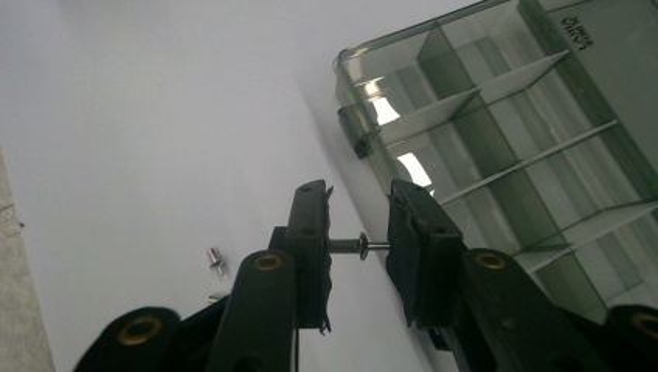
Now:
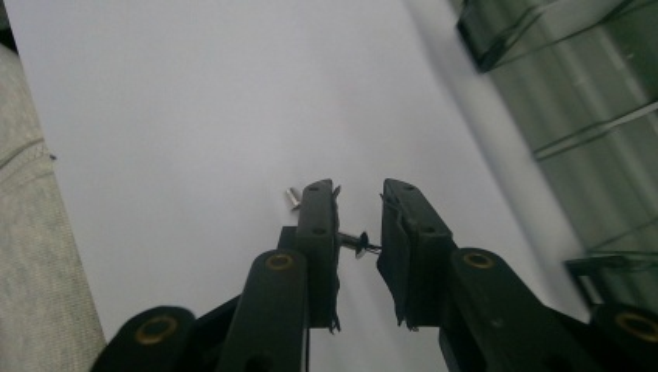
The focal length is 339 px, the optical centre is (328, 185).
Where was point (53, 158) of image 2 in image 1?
[22, 225]
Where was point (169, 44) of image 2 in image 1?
[122, 130]
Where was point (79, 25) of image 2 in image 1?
[50, 115]
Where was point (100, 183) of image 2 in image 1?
[60, 243]
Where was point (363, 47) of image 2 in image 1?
[274, 134]
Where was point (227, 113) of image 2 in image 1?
[165, 187]
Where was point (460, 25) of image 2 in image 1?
[344, 121]
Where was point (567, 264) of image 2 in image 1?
hidden
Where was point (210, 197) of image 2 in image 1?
[149, 254]
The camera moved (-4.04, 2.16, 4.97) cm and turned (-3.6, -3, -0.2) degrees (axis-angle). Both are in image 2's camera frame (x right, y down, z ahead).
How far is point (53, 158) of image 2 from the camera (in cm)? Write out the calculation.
Match in image 1: (22, 225)
Lens distortion: small
Corrected for the turn = (22, 225) rotated by (3.6, 3, 0.2) degrees = (54, 201)
Shift in y = 201 - 158 = 43 px
Pixels from centre = 201 - 185 = 16 px
Depth = (focal length · move down - pixels from centre · move ahead) / shift = (339 · 2.16 - 16 · 4.97) / 43 = (732.24 - 79.52) / 43 = 652.72 / 43 = 15.2 cm
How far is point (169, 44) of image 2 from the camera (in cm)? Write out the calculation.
Match in image 1: (122, 130)
Lens distortion: small
Corrected for the turn = (122, 130) rotated by (3.6, 3, 0.2) degrees = (144, 109)
Shift in y = 109 - 44 = 65 px
Pixels from centre = 109 - 185 = -76 px
Depth = (focal length · move down - pixels from centre · move ahead) / shift = (339 · 2.16 - (-76) · 4.97) / 65 = (732.24 - (-377.72)) / 65 = 1109.96 / 65 = 17.1 cm
